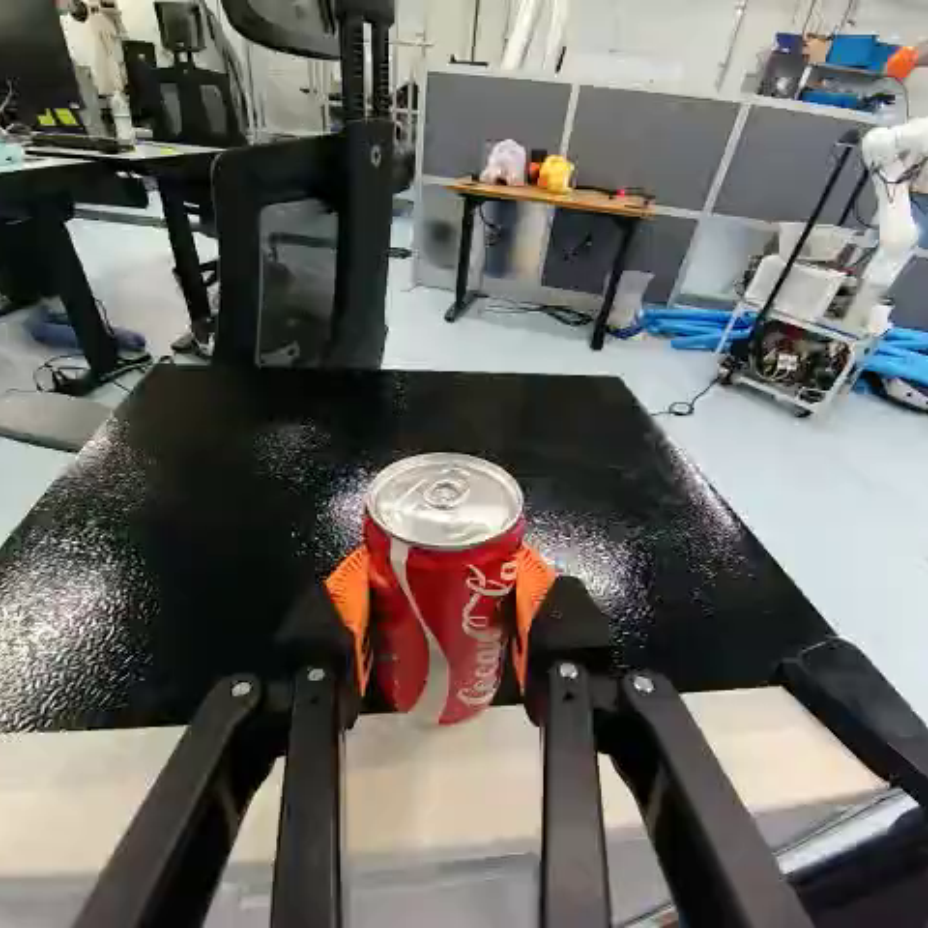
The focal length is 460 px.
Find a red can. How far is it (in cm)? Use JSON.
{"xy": [443, 522], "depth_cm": 14.6}
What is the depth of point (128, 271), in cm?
296.1
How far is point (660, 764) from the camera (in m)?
0.104
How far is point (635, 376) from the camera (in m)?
2.469
